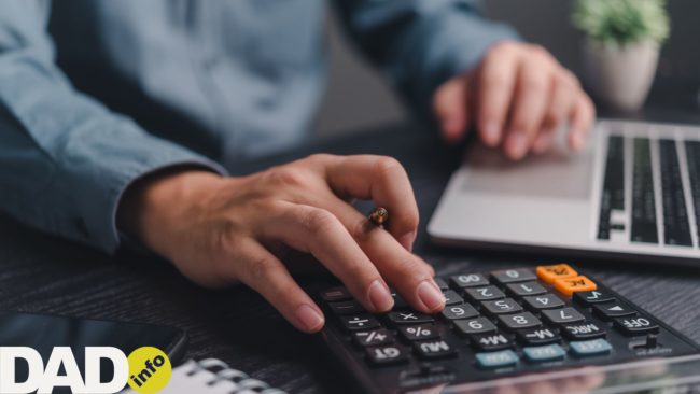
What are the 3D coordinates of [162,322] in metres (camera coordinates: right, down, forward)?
(-0.11, 0.07, 0.43)

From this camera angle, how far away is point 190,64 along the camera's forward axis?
2.68 ft

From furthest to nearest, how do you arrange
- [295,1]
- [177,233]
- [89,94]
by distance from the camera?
1. [295,1]
2. [89,94]
3. [177,233]

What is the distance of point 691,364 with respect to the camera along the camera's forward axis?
1.13ft

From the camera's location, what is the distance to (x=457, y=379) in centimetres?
33

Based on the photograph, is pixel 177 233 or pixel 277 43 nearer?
pixel 177 233

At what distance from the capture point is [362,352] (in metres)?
0.35

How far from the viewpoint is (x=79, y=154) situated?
549 mm

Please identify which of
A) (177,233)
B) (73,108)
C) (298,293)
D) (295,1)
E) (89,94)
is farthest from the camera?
(295,1)

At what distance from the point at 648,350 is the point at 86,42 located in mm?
621

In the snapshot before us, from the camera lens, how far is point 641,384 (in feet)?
1.08

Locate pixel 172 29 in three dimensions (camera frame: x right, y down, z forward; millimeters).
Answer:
(-188, -178, 803)

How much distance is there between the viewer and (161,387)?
348mm

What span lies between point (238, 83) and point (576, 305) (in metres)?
0.57

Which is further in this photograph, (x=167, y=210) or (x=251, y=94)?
(x=251, y=94)

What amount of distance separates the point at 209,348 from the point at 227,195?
4.7 inches

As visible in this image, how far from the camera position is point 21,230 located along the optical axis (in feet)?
1.90

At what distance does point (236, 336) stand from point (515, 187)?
0.98ft

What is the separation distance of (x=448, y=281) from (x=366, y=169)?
3.2 inches

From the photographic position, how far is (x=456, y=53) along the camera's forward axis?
0.89m

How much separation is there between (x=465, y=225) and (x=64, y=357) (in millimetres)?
289

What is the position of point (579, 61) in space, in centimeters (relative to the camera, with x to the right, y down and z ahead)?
(41, -24, 136)
